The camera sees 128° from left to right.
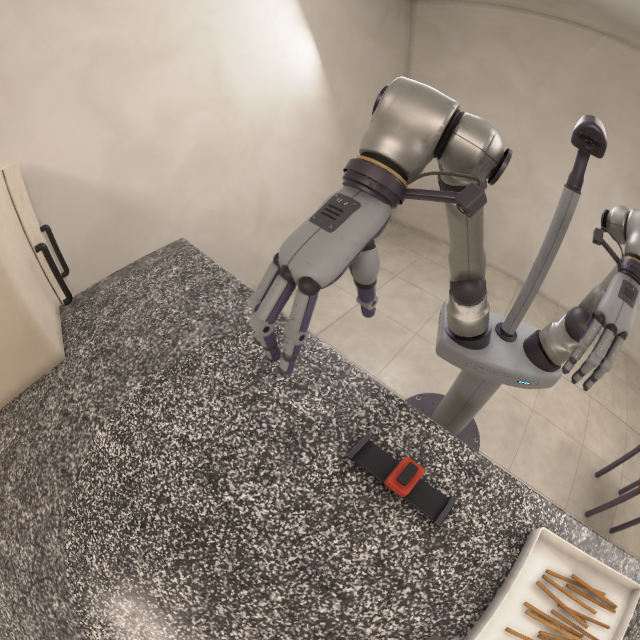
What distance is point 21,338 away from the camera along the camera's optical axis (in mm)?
464

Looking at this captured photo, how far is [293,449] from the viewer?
487 mm

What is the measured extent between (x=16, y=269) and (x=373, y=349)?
1.851m

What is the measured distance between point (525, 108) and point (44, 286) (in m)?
3.334

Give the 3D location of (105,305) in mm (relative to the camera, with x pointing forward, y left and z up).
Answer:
(768, 714, 48)

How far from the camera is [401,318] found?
206.5 centimetres

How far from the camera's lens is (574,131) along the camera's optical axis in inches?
13.77

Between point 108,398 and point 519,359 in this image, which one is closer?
point 108,398

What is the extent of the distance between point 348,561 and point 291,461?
0.679 ft

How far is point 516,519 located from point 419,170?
1.950ft

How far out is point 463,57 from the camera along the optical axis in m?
1.596

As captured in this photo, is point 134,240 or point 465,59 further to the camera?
point 465,59

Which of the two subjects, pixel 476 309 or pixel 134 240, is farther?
pixel 134 240

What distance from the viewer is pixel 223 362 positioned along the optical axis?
0.627m

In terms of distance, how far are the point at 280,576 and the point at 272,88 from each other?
216.7cm

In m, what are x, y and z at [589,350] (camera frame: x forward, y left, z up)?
(1.796, -2.474, -0.280)

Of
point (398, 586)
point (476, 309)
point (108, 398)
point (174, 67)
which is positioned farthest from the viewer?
point (174, 67)

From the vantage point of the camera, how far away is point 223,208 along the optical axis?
1.677 metres

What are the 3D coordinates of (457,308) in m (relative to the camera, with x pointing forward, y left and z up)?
(0.771, -0.401, 0.034)

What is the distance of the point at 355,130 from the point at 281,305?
248.7 cm

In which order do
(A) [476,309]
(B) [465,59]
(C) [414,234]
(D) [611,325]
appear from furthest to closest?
1. (C) [414,234]
2. (B) [465,59]
3. (A) [476,309]
4. (D) [611,325]

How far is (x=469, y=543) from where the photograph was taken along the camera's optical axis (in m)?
0.340

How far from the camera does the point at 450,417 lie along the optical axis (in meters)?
1.097
